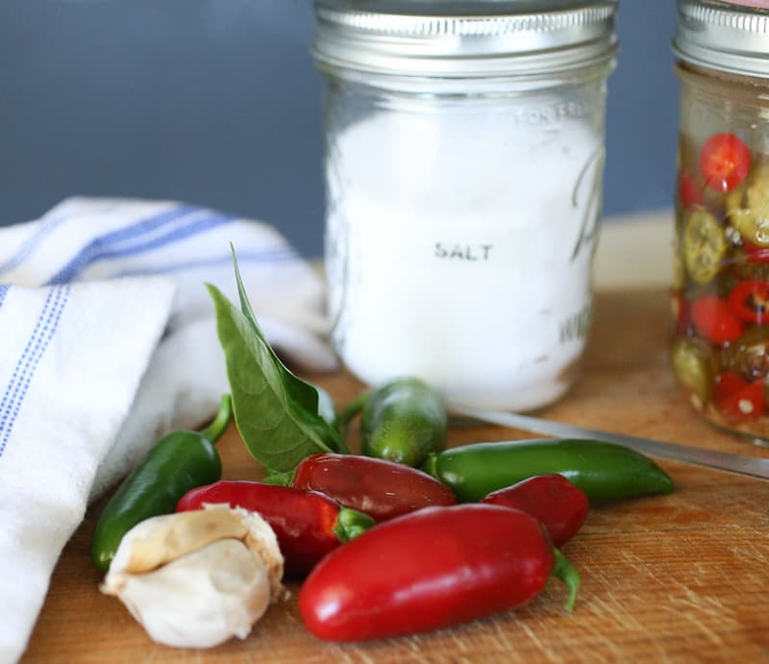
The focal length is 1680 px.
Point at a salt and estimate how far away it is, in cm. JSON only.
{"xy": [464, 249], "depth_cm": 50.3}
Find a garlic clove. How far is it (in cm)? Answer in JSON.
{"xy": [197, 575], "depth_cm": 41.2}
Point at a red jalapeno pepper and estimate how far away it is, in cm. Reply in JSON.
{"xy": [432, 573], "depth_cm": 40.9}
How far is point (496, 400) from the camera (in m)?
0.529
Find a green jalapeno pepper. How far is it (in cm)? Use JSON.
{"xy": [543, 460], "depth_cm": 47.1}
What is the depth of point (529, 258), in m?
0.509
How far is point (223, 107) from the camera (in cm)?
66.7
